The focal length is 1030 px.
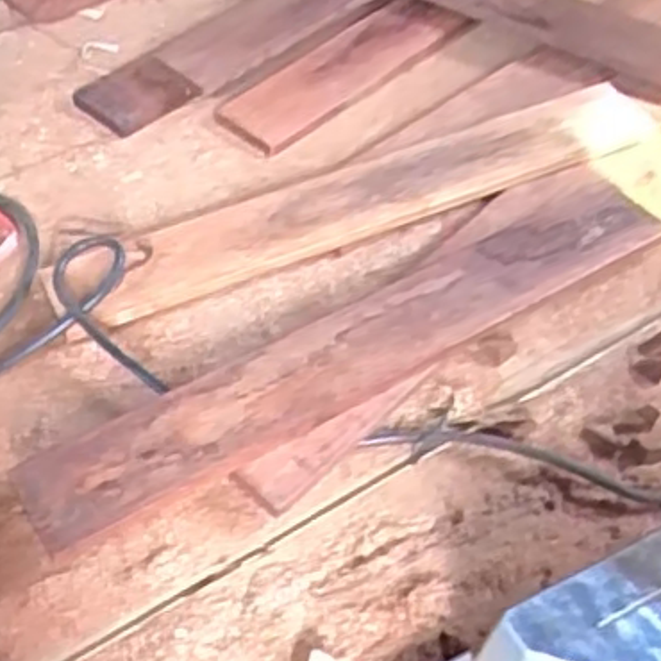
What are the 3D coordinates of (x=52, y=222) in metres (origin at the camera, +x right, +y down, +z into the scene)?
(-0.206, -0.080, 0.760)

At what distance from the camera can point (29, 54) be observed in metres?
0.925

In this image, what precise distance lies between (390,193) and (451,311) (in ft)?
0.407

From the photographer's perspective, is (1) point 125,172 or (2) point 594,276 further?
(1) point 125,172

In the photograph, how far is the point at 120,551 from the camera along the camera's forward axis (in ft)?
1.887

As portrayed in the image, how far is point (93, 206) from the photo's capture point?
2.516ft

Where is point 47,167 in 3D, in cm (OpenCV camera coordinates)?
(-22.2, -12.8, 80.4)

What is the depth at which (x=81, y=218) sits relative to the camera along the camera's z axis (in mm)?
760

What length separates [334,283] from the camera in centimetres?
72.3

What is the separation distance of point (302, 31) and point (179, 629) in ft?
1.751

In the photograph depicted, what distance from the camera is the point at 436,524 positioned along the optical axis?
589 millimetres

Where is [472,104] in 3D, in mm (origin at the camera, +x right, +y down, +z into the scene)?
(113, -180, 838)

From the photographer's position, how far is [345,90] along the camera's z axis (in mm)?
853

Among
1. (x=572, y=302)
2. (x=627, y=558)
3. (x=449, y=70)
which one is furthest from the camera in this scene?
(x=449, y=70)

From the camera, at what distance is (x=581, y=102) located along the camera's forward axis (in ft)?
2.707

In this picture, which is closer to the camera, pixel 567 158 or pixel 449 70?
pixel 567 158

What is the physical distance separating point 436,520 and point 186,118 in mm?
415

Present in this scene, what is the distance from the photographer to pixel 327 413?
60.9cm

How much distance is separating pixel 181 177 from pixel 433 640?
0.404 metres

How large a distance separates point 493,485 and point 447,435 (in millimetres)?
45

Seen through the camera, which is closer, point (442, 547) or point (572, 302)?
point (442, 547)

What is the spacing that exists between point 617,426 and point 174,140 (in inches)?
16.06

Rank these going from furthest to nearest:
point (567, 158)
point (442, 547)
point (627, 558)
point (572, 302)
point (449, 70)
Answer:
point (449, 70) → point (567, 158) → point (572, 302) → point (442, 547) → point (627, 558)
